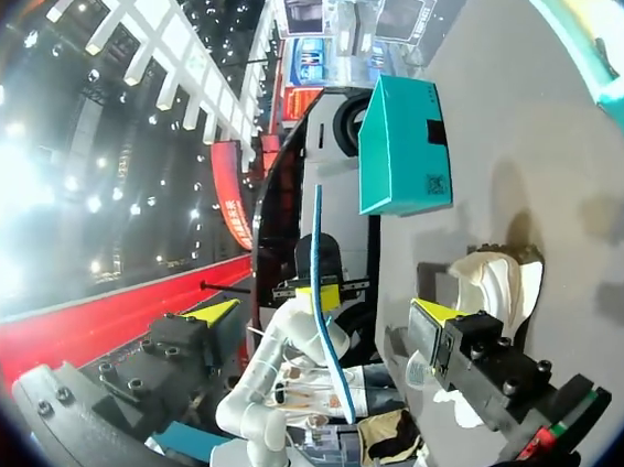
Q1. Please tell me the depth of the surface at (487, 108) as seen from the camera.
1) 15 centimeters 2) 5 centimeters 3) 8 centimeters 4) 26 centimeters
A1. 4) 26 centimeters

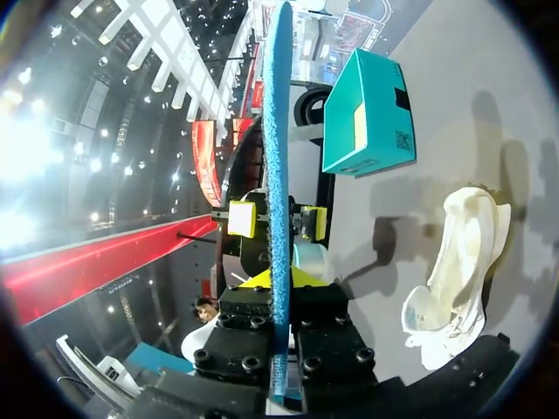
Q2. Please tell me the depth of the surface at (307, 234) as seen from the camera.
1) 40 centimeters 2) 78 centimeters 3) 21 centimeters
A2. 3) 21 centimeters

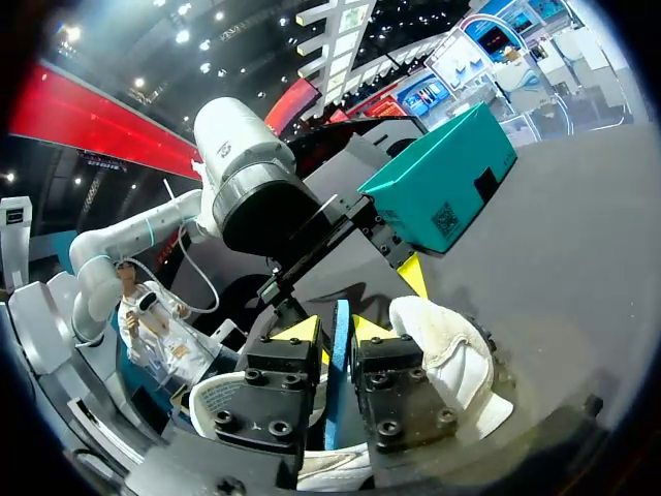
Q3. Please tell me the depth of the surface at (234, 61) as seen from the camera.
1) 200 centimeters 2) 756 centimeters 3) 389 centimeters 4) 103 centimeters
A3. 3) 389 centimeters

